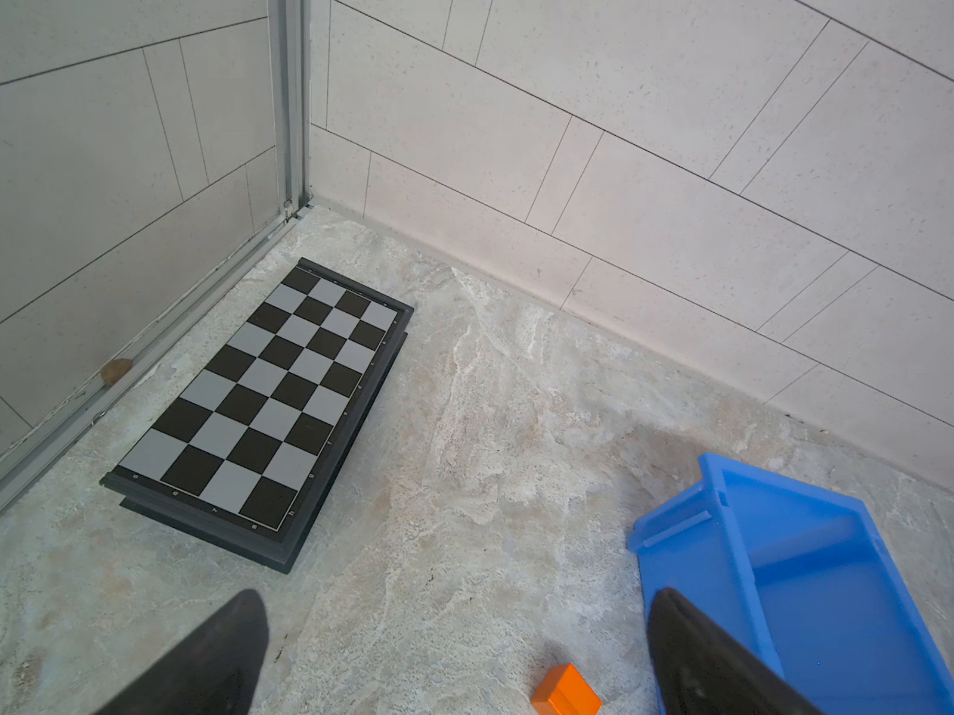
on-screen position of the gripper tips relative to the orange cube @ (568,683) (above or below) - above
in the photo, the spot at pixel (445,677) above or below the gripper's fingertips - below
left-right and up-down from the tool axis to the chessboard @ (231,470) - left: 6.1in, down: 3.5in
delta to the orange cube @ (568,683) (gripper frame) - right: 2.7in, down: 8.1in, forward: 3.3in
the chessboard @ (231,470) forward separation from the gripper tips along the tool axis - 5.8in
